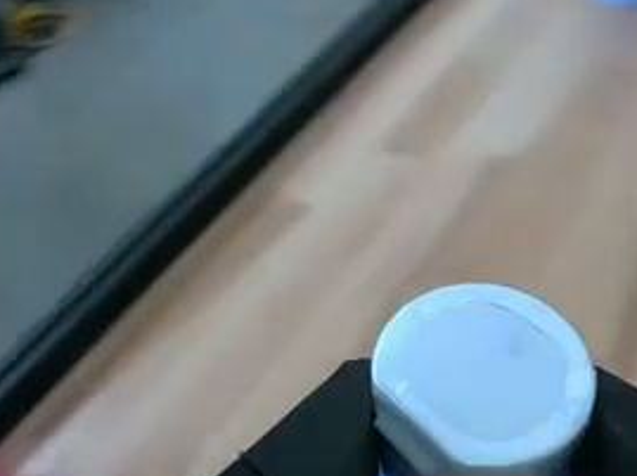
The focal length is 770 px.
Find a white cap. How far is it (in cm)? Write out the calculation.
Location: (481, 358)
Endpoints: (377, 413), (590, 413)
Apparent size = 590 - 377 = 213 px
Real size ≈ 2.5 cm
Distance = focal length * real size / apparent size = 770 * 2.5 / 213 = 9.0 cm
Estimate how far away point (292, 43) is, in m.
2.312
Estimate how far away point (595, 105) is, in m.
0.428
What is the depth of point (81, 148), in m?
2.160
